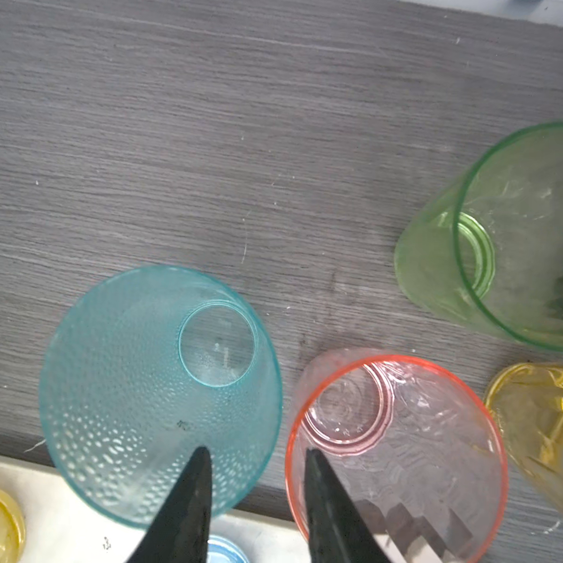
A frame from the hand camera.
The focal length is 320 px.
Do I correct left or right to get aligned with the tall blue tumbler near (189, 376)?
left

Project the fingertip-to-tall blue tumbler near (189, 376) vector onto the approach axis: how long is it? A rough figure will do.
around 10 centimeters

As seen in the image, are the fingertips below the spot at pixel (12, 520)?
no

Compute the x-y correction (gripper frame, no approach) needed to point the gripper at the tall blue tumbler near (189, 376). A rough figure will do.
left 5 centimeters / down 6 centimeters

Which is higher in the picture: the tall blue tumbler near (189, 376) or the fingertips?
the tall blue tumbler near (189, 376)

